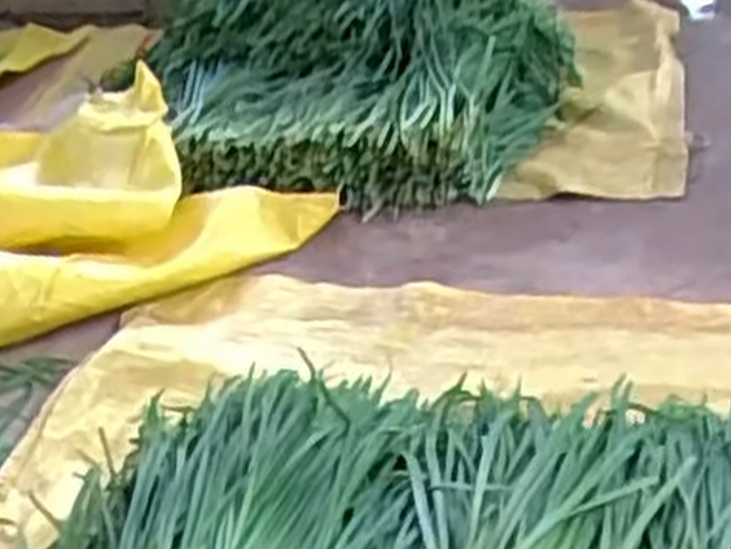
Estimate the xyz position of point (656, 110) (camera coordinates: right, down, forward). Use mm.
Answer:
(386, -218, 1568)

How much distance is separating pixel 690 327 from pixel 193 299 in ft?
1.734

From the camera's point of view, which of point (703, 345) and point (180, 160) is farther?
point (180, 160)

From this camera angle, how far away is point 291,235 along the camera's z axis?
139.3 centimetres

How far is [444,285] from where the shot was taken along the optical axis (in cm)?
125.7

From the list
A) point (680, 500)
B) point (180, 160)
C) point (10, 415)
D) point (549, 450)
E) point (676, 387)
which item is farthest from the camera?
point (180, 160)

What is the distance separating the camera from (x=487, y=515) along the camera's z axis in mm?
816

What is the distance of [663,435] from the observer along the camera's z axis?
908 mm

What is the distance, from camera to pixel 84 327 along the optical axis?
1257mm

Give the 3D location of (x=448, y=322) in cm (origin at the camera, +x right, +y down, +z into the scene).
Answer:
(8.6, 4.9, 121.8)

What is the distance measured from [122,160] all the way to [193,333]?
326 mm

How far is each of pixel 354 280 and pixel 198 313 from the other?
0.178m

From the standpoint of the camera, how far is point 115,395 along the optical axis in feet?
3.800

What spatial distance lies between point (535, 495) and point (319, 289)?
0.525 m

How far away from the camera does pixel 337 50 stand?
5.099 ft

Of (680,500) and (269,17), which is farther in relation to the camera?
(269,17)

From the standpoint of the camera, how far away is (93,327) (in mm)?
1259

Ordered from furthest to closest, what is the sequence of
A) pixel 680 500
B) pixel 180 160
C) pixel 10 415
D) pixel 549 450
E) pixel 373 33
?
pixel 373 33 → pixel 180 160 → pixel 10 415 → pixel 549 450 → pixel 680 500

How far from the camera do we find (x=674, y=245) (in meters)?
1.307

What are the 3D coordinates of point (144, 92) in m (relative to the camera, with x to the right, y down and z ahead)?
(-0.278, -0.229, 1.467)

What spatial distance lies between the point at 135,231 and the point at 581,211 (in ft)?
1.710

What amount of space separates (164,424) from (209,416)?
0.072 metres
